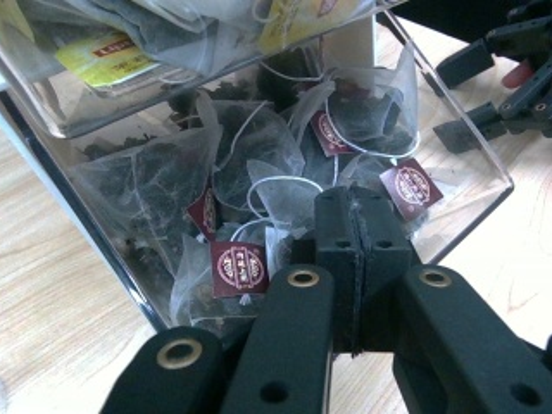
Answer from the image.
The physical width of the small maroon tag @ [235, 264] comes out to 1.3 cm.
